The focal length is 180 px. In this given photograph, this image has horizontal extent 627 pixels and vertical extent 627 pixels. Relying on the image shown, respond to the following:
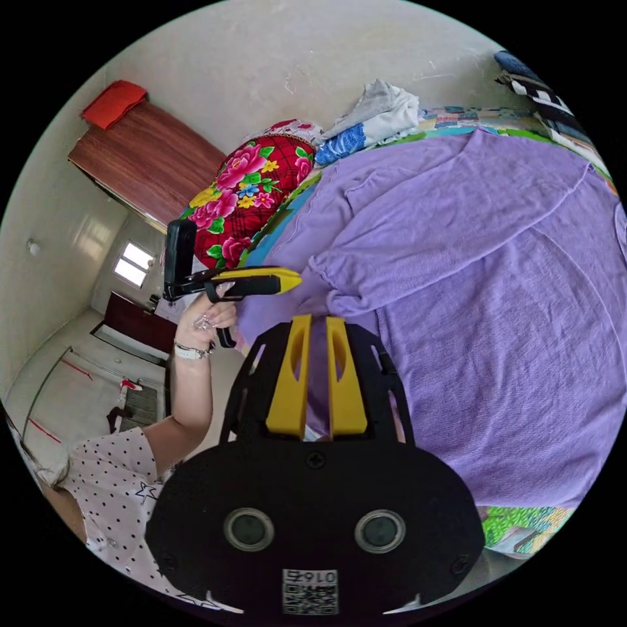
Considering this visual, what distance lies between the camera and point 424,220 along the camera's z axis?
214mm

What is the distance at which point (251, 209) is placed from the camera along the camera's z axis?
0.692 m

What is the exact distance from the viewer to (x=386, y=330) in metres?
0.205

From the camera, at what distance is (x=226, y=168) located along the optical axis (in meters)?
0.825

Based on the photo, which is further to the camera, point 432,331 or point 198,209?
point 198,209

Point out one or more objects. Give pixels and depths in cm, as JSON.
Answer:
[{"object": "red floral quilt", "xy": [251, 189], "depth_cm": 71.1}]

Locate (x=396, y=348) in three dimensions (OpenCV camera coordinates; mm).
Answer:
(88, 29, 188)

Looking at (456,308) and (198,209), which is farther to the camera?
(198,209)

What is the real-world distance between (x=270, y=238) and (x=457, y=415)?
0.691 m

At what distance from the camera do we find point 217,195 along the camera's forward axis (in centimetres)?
78.7

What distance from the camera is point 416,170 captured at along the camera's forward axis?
284 mm

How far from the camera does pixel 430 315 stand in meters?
0.176

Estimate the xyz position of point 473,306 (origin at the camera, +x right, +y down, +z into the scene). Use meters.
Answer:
(0.159, -0.015, 0.145)

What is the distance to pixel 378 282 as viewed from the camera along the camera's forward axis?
218mm

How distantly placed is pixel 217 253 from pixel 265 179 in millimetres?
437

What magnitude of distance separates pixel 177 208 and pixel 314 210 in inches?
59.72

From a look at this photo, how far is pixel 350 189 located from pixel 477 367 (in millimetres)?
446

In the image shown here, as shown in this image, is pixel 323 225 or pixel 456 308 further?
pixel 323 225
